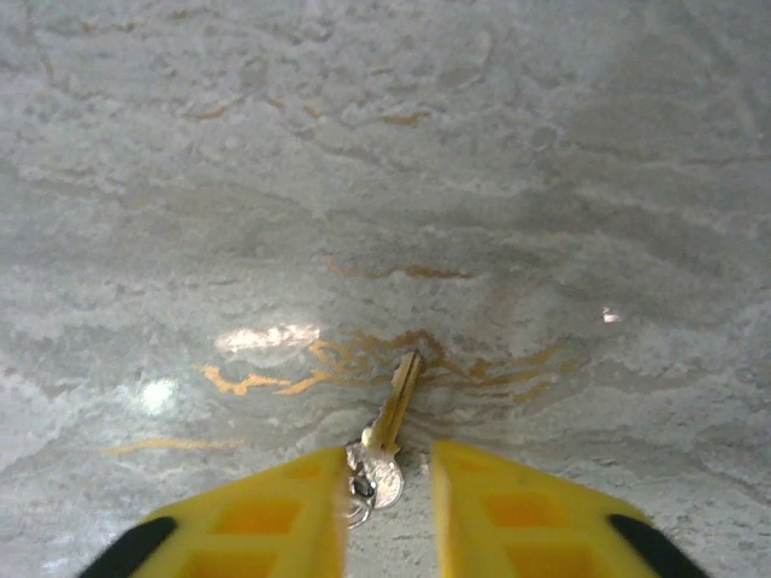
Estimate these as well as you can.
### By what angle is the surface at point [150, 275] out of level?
Around 0 degrees

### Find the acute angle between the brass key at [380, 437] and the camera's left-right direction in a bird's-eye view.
Around 77 degrees

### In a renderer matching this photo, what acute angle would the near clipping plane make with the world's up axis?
Around 69 degrees

